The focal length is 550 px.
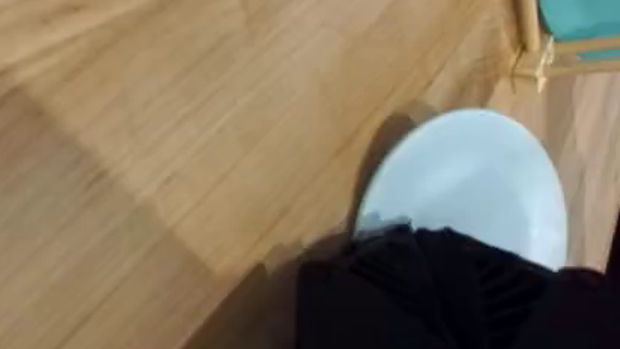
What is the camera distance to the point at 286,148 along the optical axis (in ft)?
0.539

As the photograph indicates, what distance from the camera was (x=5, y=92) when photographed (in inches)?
3.78

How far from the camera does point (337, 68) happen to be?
18.5 centimetres

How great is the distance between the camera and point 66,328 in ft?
0.352

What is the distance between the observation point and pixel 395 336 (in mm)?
137

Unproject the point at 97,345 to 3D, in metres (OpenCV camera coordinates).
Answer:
(-0.045, 0.036, 0.113)

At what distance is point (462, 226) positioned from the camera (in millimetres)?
208

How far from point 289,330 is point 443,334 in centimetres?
5.1

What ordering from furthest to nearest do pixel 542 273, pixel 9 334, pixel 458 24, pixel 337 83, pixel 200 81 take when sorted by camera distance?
pixel 458 24 → pixel 337 83 → pixel 542 273 → pixel 200 81 → pixel 9 334

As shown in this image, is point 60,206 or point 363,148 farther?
point 363,148

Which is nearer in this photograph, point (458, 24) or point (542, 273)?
point (542, 273)

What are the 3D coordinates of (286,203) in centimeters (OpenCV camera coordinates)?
(-0.7, 0.9, 16.6)

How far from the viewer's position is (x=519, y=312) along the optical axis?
0.486ft

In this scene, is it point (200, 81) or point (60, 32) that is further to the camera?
point (200, 81)

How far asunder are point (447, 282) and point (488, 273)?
0.013 meters

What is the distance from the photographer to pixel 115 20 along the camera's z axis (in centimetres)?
11.4

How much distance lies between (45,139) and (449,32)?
0.668 feet

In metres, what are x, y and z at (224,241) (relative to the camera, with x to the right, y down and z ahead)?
(-0.023, 0.018, 0.144)

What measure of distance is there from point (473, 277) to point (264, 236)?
0.063m

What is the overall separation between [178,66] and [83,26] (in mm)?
25

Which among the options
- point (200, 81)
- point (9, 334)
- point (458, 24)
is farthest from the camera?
point (458, 24)

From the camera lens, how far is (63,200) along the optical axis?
10.6 cm
